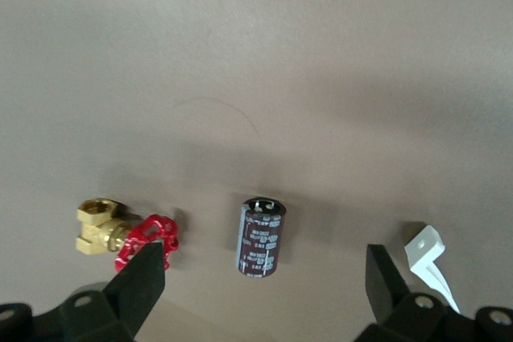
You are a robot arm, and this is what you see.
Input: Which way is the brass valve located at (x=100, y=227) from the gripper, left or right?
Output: left
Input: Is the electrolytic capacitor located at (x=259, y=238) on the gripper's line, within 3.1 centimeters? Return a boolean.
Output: true
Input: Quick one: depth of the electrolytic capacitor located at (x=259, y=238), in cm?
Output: roughly 22.3 centimeters
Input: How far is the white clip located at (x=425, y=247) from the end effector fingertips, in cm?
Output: roughly 11.2 centimeters
